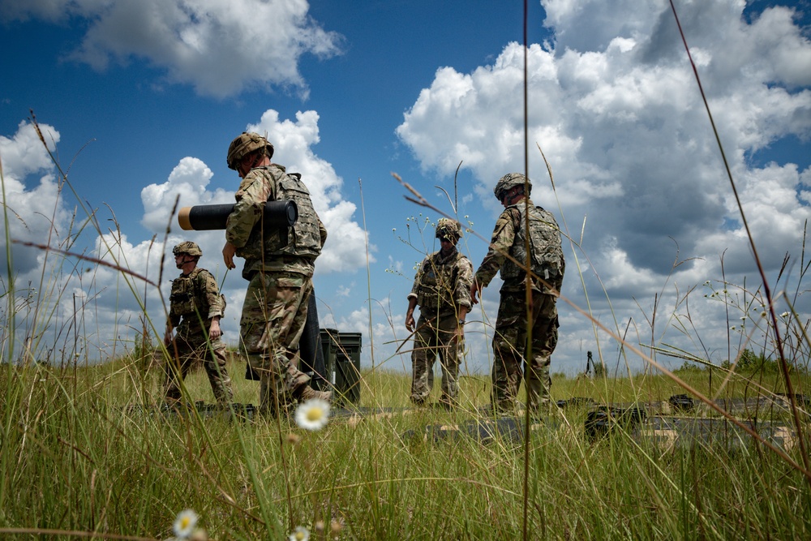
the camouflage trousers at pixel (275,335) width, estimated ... 38 centimeters
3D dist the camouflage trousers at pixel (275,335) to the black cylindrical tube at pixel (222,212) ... 87 centimeters
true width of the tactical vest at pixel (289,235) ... 40 centimeters
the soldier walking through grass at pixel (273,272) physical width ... 55 centimeters
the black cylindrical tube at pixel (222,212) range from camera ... 436 centimeters
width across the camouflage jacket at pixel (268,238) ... 60 centimeters
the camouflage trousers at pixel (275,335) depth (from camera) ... 423 centimeters
